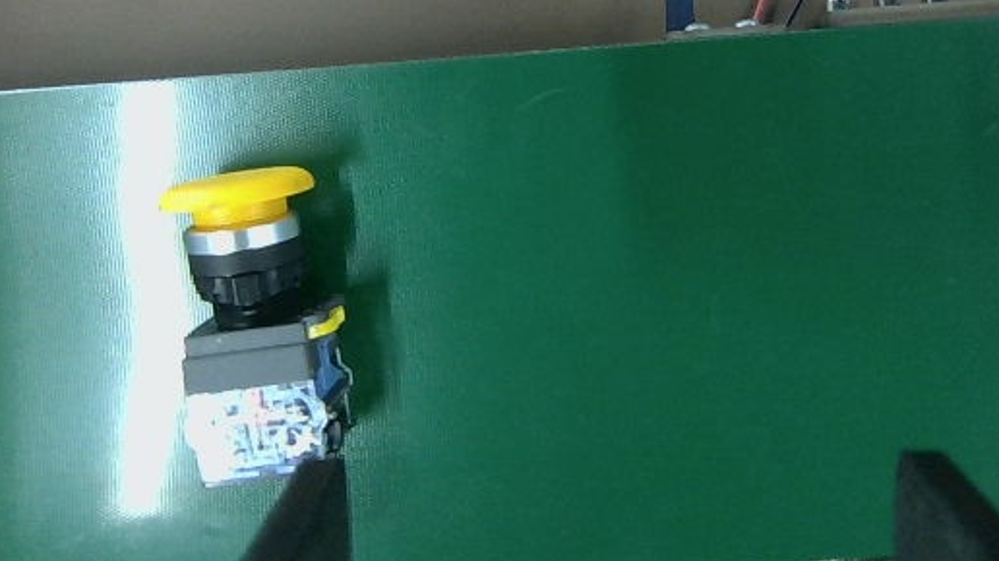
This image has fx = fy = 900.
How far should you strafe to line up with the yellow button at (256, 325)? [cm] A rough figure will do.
left: 9
